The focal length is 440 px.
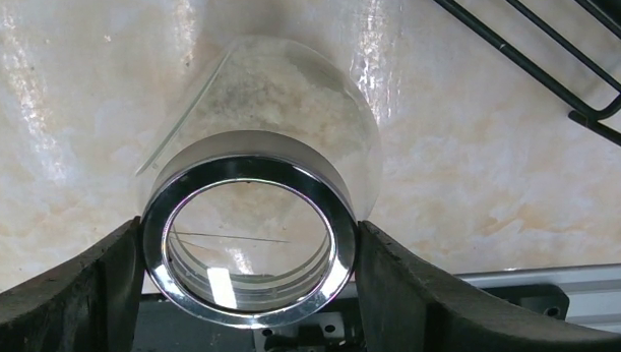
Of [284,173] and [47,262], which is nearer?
[284,173]

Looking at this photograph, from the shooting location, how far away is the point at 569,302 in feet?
0.96

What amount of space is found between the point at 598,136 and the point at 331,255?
0.19 m

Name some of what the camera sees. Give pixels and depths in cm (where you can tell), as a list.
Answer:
- jar (278, 98)
- rack (551, 31): 21.1 cm

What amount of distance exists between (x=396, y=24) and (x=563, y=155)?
4.79 inches

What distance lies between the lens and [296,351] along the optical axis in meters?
0.30

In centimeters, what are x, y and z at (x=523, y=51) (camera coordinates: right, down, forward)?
(10.3, -6.1, 22.3)

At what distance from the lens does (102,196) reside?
238mm

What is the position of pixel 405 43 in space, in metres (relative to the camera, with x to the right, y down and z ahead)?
(0.045, -0.064, 0.215)

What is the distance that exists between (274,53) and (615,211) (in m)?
0.22

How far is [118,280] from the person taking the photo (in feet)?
0.36

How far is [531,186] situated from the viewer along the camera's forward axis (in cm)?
26.1

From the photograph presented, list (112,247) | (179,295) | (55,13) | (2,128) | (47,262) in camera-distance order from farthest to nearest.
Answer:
(47,262) > (2,128) > (55,13) > (179,295) > (112,247)

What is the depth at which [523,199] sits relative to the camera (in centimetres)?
26.5

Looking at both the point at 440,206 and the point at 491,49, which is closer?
the point at 491,49

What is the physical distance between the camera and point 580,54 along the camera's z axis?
0.22 meters

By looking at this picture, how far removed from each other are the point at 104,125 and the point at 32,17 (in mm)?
60

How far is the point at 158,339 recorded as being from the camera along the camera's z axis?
0.952 feet
